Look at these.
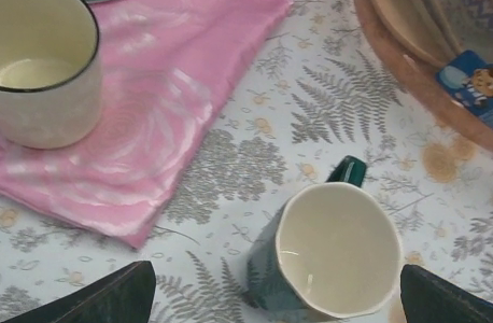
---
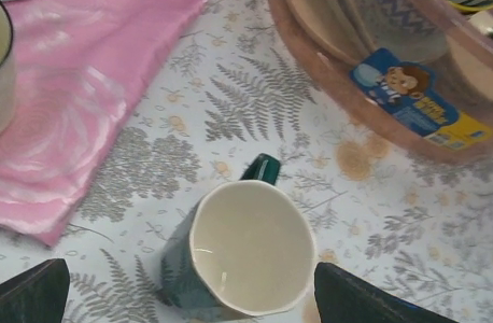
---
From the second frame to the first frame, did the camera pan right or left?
Left.

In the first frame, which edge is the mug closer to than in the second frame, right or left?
Right.

